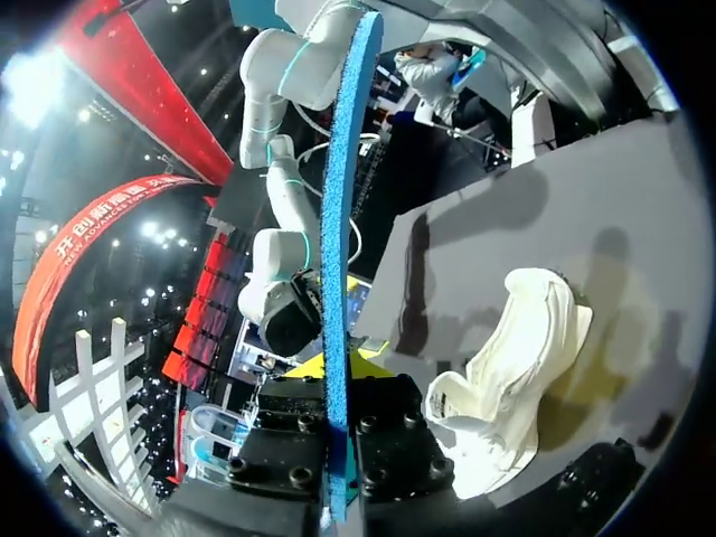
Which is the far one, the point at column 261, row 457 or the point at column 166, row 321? point at column 166, row 321
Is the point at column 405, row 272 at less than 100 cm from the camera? yes
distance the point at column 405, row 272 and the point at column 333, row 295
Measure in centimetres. 69.5
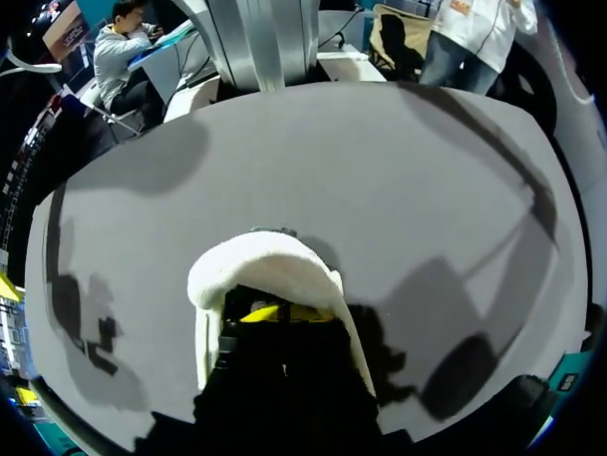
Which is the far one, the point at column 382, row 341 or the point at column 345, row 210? point at column 345, row 210
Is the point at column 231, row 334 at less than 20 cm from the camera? yes
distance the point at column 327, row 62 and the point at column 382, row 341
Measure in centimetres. 87.2
